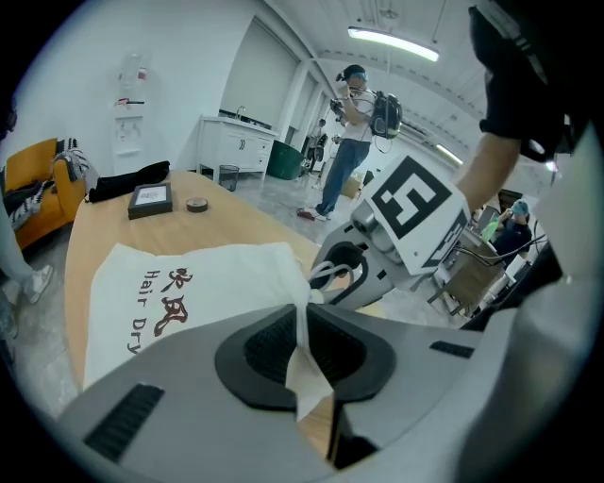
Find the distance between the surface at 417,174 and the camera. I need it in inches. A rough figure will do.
3 inches.
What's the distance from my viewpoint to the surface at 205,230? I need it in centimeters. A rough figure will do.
28 centimeters.
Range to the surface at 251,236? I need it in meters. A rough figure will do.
0.32 meters.
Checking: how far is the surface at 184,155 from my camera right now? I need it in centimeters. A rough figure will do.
128 centimeters.
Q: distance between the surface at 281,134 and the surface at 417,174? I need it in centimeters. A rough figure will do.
337 centimeters.
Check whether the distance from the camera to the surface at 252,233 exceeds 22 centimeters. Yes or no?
Yes.
